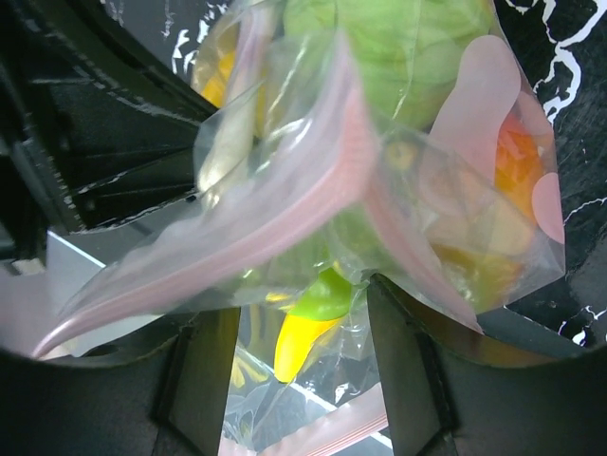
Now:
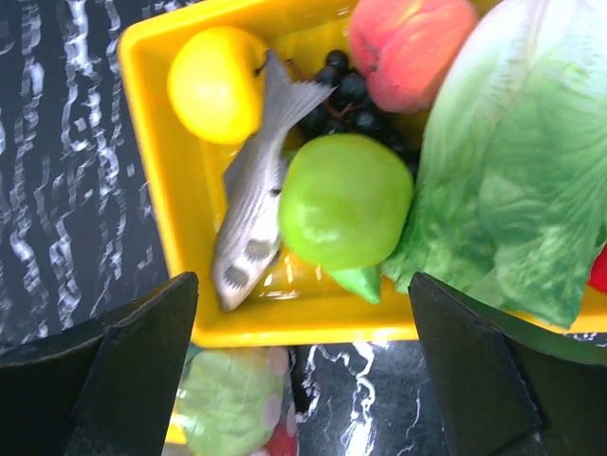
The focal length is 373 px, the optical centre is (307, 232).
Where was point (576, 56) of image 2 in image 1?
out of view
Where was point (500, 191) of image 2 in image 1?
out of view
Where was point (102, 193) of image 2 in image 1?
out of view
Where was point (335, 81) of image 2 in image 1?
out of view
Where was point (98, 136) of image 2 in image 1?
out of view
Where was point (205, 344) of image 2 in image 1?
out of view
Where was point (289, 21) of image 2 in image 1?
out of view
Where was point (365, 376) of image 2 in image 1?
[575, 47]
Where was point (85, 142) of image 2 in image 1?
out of view
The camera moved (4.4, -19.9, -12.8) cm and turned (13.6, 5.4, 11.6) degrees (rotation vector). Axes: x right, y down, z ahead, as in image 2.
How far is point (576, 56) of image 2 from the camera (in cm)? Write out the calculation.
Match in image 1: out of view, so can't triangulate
Estimated depth ~ 15.9 cm
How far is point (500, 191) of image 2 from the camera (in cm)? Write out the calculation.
Match in image 1: out of view, so can't triangulate
Estimated depth ~ 15.9 cm
